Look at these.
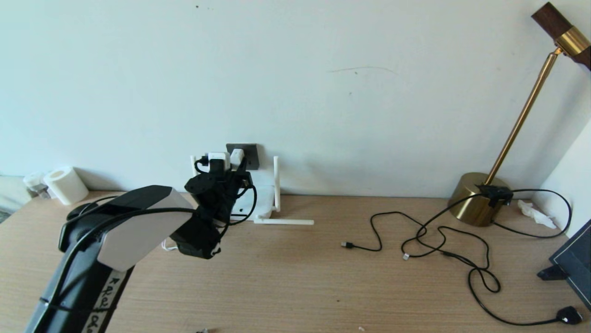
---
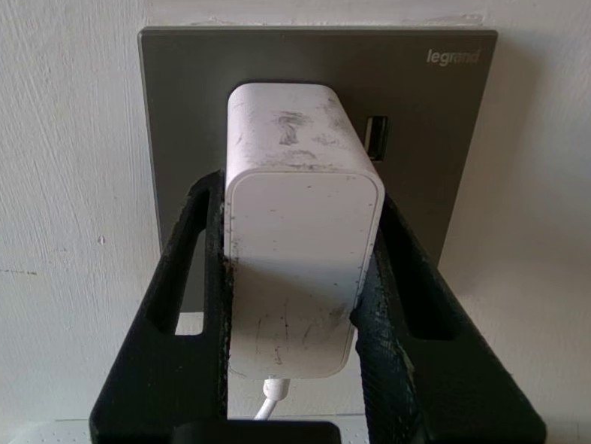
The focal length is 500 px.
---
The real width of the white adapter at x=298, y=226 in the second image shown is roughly 2.9 cm.
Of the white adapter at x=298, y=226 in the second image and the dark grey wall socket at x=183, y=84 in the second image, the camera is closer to the white adapter.
